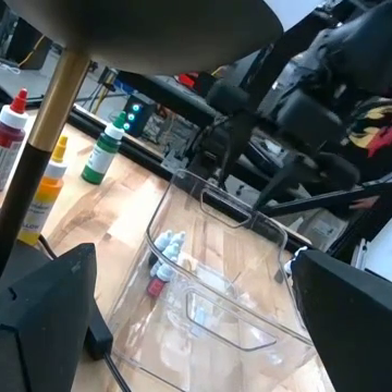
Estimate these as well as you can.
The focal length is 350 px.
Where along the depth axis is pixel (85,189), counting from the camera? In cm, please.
About 53.1 centimetres.

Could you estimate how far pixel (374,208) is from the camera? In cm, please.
77.9 centimetres or so.

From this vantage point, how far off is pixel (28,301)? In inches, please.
I'd estimate 2.5 inches.

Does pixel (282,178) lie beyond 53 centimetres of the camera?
No

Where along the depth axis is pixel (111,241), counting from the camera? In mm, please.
Close to 446 millimetres.

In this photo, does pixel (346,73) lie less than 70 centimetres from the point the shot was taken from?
Yes

